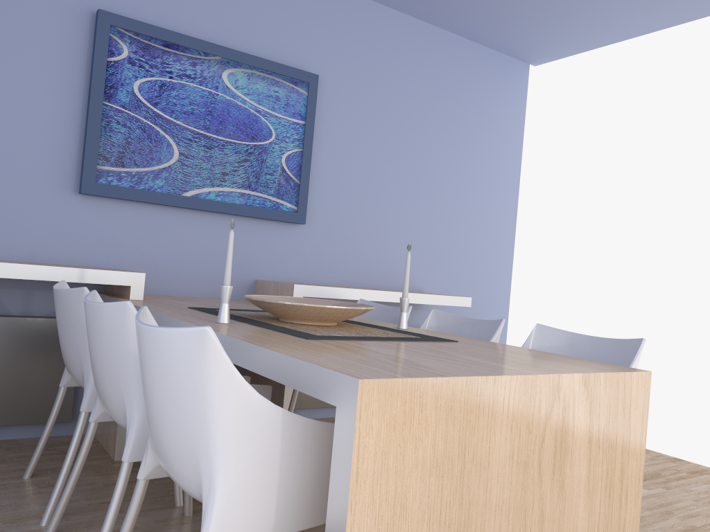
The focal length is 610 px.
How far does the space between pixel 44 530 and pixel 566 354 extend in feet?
6.17

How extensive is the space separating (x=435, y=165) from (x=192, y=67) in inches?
71.5

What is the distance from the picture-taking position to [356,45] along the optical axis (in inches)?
154

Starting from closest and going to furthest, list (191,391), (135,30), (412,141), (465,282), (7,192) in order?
1. (191,391)
2. (7,192)
3. (135,30)
4. (412,141)
5. (465,282)

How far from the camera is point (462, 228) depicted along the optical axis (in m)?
4.50

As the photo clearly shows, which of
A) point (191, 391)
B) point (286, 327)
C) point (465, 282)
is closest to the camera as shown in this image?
point (191, 391)

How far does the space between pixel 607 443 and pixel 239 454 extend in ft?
3.24

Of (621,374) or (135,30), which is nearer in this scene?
(621,374)

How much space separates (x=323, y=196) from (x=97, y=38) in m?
1.51

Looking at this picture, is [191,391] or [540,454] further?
[540,454]

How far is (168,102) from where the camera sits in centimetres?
319

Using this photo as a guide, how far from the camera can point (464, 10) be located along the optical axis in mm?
4004

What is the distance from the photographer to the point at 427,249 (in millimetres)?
4317

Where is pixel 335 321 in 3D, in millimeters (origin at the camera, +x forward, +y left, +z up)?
(2246, 70, -204)

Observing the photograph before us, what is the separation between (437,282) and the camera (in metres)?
4.38

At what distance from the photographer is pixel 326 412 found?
12.8 feet

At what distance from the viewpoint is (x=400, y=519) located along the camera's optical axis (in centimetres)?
122

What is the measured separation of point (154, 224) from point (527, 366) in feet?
7.52

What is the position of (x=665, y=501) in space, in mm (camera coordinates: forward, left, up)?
(2833, -1429, -1088)

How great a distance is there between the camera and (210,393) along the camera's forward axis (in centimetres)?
118

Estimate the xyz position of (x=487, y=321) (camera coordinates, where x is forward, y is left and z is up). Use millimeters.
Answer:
(2621, -563, -238)

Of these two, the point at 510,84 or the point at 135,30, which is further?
the point at 510,84

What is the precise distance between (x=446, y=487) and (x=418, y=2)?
342 centimetres
